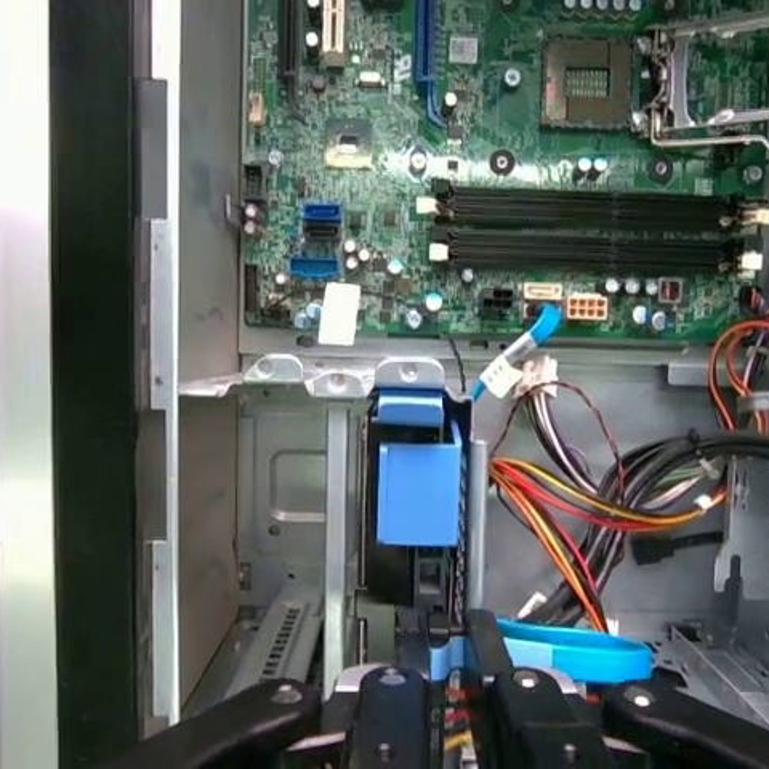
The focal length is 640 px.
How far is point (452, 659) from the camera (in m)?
0.148
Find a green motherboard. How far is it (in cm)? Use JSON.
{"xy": [447, 156], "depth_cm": 29.8}
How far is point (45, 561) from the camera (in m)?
0.326
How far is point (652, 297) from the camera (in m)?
0.301
